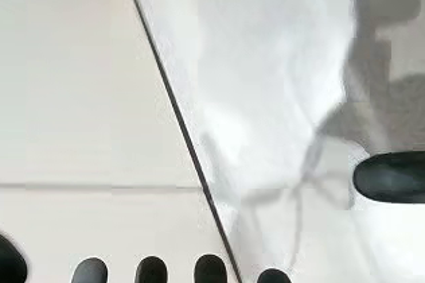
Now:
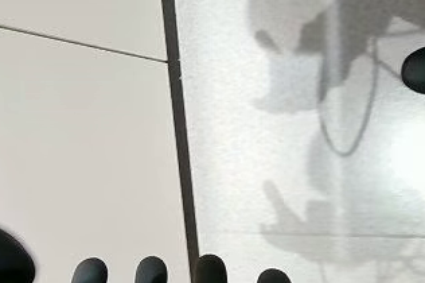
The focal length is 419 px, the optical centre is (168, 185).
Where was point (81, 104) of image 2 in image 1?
[141, 253]
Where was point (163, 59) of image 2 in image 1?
[198, 187]
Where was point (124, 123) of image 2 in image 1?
[186, 265]
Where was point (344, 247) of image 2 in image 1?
out of view
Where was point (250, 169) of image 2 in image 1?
out of view
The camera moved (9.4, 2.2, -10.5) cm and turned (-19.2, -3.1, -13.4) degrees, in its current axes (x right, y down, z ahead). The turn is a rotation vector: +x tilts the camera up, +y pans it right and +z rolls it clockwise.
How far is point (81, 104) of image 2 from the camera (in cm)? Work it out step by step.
Same point in image 1: (141, 253)
Lens distortion: small
Without the rotation = (141, 253) rotated by (19.2, 3.1, 13.4) degrees = (165, 107)
Shift in x = 165 - 81 = 84 px
Pixels from centre = 165 - 168 = -3 px
Depth = (focal length × move right - pixels from centre × move ahead) / shift = (419 × 9.4 - (-3) × (-10.5)) / 84 = (3938.6 - 31.5) / 84 = 3907.1 / 84 = 46.5 cm
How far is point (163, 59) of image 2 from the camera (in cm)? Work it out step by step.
Same point in image 1: (198, 187)
Lens distortion: small
Without the rotation = (198, 187) rotated by (19.2, 3.1, 13.4) degrees = (239, 53)
Shift in x = 239 - 163 = 76 px
Pixels from centre = 239 - 168 = 71 px
Depth = (focal length × move right - pixels from centre × move ahead) / shift = (419 × 9.4 - 71 × (-10.5)) / 76 = (3938.6 - (-745.5)) / 76 = 4684.1 / 76 = 61.6 cm
